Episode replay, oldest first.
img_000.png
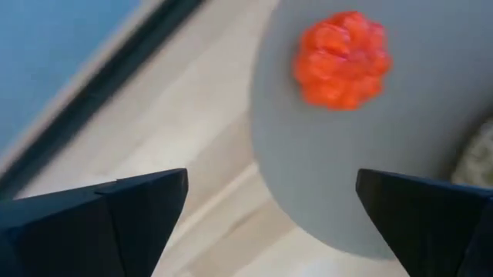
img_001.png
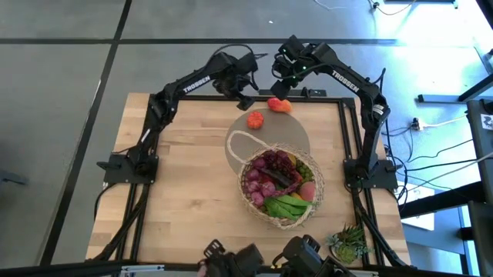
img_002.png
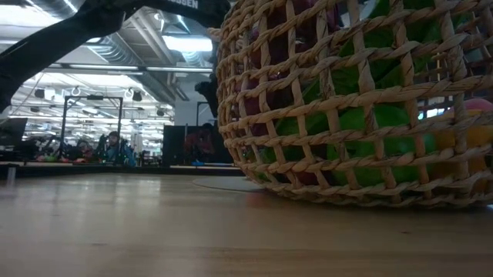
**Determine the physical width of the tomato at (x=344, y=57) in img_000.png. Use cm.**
7.6

